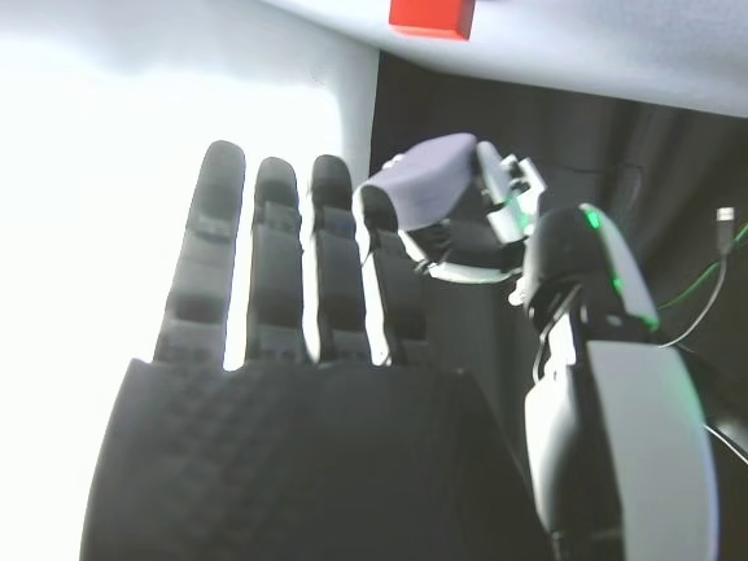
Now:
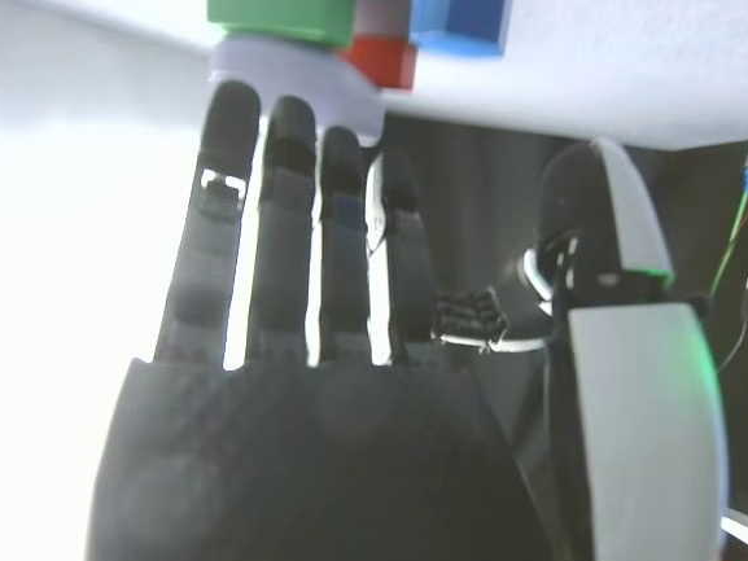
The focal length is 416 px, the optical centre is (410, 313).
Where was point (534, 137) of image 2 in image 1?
[603, 99]
